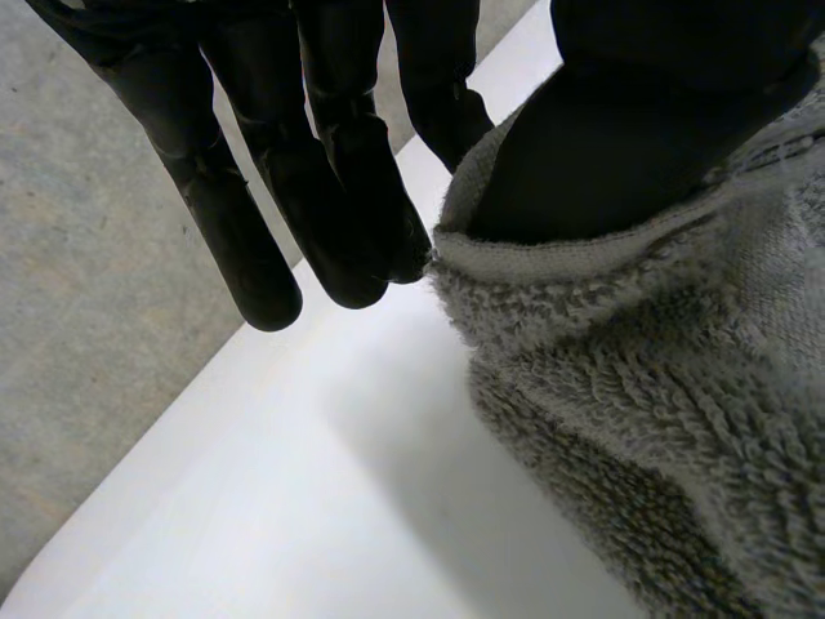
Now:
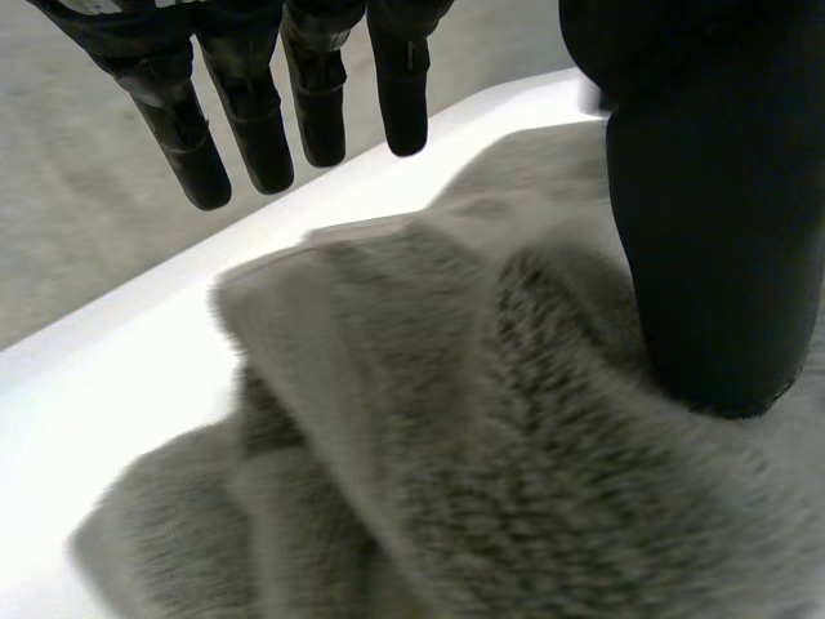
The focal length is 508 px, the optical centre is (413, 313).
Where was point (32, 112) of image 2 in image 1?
out of view
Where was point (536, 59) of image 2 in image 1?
out of view
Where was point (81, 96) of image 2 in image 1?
out of view
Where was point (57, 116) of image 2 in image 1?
out of view
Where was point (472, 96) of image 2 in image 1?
out of view
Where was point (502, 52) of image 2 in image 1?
out of view
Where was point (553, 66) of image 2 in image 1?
out of view
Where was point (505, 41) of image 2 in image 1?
out of view
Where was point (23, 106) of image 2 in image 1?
out of view
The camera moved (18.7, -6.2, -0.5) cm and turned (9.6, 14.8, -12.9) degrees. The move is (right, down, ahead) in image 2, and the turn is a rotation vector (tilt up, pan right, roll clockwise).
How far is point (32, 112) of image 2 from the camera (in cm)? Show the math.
Match in image 1: out of view, so can't triangulate
Depth by eye ≈ 48.9 cm
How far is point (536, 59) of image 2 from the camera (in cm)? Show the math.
Match in image 1: out of view, so can't triangulate
Depth by eye ≈ 94.9 cm
